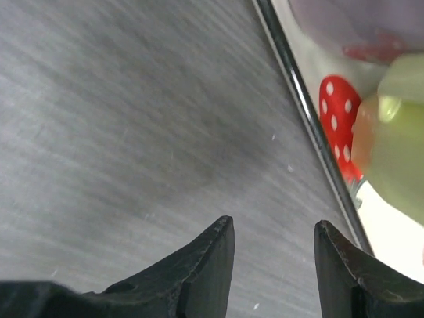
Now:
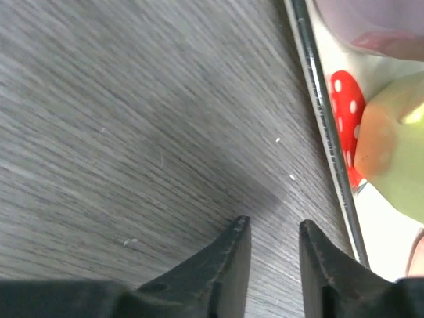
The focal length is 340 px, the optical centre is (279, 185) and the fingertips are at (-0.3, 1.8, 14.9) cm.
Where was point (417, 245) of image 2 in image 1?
out of view
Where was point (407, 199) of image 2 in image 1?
[391, 192]
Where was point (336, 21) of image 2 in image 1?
[319, 37]
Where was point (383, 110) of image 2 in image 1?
[368, 110]
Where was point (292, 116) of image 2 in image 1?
[286, 116]
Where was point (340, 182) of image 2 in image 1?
[331, 173]
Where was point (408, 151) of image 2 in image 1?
[384, 147]
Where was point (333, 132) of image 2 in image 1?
[319, 130]
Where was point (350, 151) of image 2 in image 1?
[348, 146]
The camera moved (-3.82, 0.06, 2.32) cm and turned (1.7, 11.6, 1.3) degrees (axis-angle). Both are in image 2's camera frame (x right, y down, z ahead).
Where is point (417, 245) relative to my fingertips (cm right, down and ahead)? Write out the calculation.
Same point in image 1: out of view, so can't triangulate
Depth ≈ 26.3 cm
Right of the camera = (x − centre x) × depth ÷ focal length = (417 − 279) × 26.3 ÷ 340 = 10.7 cm
Down from the camera = (y − centre y) × depth ÷ focal length = (245 − 185) × 26.3 ÷ 340 = 4.6 cm
Offset = (right, down, depth) − fingertips = (10.7, 4.6, 26.3) − (-0.3, 1.8, 14.9) = (11.0, 2.8, 11.4) cm
Between the fingers? no
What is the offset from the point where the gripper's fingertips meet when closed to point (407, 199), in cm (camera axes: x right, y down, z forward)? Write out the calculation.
Same point in image 1: (391, 192)
Lens distortion: small
Corrected for the turn = (391, 192) rotated by (-1.7, -11.6, -1.3) degrees = (319, 200)
Parallax in x = 319 − 407 = -88 px
Pixels from centre = 319 − 279 = 40 px
Depth = (focal length × move right − pixels from centre × move ahead) ÷ parallax = (340 × (-3.82) − 40 × 2.32) ÷ (-88) = (-1298.8 − 92.8) ÷ (-88) = -1391.6 ÷ (-88) = 15.8 cm
Right of the camera = (x − centre x) × depth ÷ focal length = (407 − 279) × 15.8 ÷ 340 = 5.9 cm
Down from the camera = (y − centre y) × depth ÷ focal length = (199 − 185) × 15.8 ÷ 340 = 0.7 cm
Offset = (right, down, depth) − fingertips = (5.9, 0.7, 15.8) − (-0.3, 1.8, 14.9) = (6.2, -1.1, 0.9) cm
Between the fingers? no
